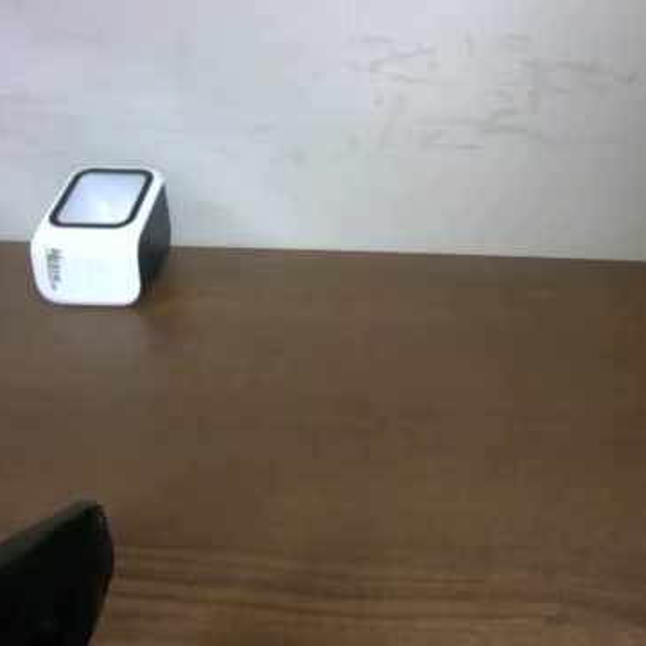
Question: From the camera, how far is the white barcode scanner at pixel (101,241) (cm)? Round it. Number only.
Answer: 48

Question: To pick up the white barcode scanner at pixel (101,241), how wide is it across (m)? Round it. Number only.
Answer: 0.12

